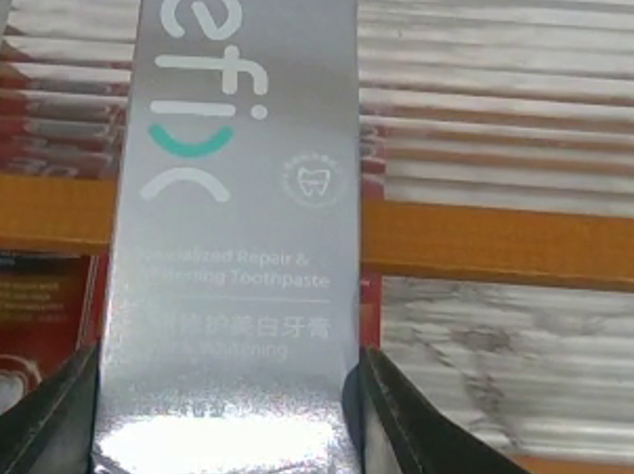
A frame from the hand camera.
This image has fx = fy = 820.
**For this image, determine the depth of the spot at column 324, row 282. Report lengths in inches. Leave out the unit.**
5.4

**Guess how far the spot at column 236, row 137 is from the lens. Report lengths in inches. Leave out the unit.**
5.9

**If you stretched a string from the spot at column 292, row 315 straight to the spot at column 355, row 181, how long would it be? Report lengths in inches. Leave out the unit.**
1.1

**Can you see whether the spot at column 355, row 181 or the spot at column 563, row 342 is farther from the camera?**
spot at column 563, row 342

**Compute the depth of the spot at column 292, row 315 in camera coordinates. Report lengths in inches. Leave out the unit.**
5.3

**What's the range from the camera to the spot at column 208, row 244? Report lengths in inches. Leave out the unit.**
5.5

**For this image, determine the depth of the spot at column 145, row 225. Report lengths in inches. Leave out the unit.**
5.5

